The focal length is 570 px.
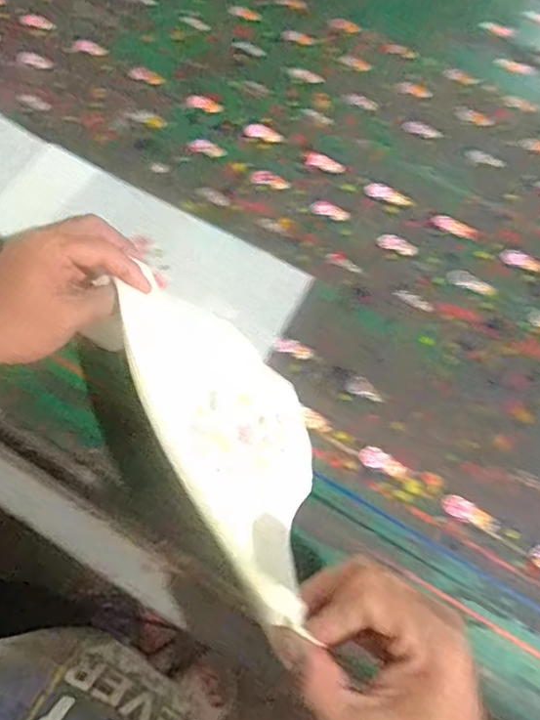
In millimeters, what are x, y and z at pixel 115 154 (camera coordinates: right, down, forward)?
(-161, -214, 572)

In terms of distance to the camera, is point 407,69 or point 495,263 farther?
point 407,69

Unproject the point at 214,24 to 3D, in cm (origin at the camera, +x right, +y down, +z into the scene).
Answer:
(-6.7, -40.5, 65.3)

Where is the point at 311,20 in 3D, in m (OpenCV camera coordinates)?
(0.051, -0.427, 0.682)

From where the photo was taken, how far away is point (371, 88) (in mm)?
640

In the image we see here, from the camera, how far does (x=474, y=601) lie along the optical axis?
463 mm

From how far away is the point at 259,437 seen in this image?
0.455 m

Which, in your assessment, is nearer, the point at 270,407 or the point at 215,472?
the point at 215,472

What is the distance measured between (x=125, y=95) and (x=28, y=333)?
349mm

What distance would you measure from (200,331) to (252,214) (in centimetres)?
16.4

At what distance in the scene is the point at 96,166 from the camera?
1.849 ft

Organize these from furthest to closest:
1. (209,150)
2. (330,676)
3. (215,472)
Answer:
1. (209,150)
2. (215,472)
3. (330,676)

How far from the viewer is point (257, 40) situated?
25.87 inches

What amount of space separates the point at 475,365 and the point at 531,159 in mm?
263

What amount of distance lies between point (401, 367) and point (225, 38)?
1.463 feet

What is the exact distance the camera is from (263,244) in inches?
21.71

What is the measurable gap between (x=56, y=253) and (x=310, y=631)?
286mm

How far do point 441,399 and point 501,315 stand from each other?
10.9cm

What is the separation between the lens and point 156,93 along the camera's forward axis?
23.89 inches

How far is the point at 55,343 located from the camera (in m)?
0.400

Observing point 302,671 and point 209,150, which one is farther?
point 209,150

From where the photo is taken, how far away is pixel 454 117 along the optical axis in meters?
0.634

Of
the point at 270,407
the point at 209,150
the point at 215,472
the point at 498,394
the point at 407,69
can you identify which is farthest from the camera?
the point at 407,69
